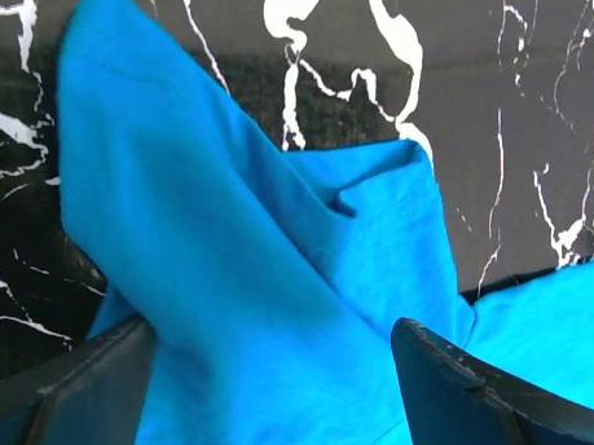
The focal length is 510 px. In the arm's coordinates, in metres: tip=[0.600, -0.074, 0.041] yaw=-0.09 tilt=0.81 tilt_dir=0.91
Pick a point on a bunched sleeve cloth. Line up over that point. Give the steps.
Bunched sleeve cloth: at (238, 280)
Where the gripper would land: (272, 323)
Offset right in the picture ≈ -0.011 m
Offset up in the picture ≈ 0.015 m
Picture right, in the arm's axes = (cos(yaw), sin(yaw)) = (cos(-0.09), sin(-0.09)) = (0.996, -0.090)
Picture up, in the arm's axes = (-sin(yaw), cos(yaw)) = (0.090, 0.996)
Move = offset right × picture right + offset up × picture up = -0.011 × (0.996, -0.090) + 0.015 × (0.090, 0.996) = (-0.010, 0.016) m
Target = tip + move = (0.600, -0.074) + (-0.010, 0.016) = (0.590, -0.058) m
Distance to move = √((-0.010)² + 0.016²) = 0.019 m
Lined up before moving (within 0.02 m)? 0.019 < 0.02, so yes
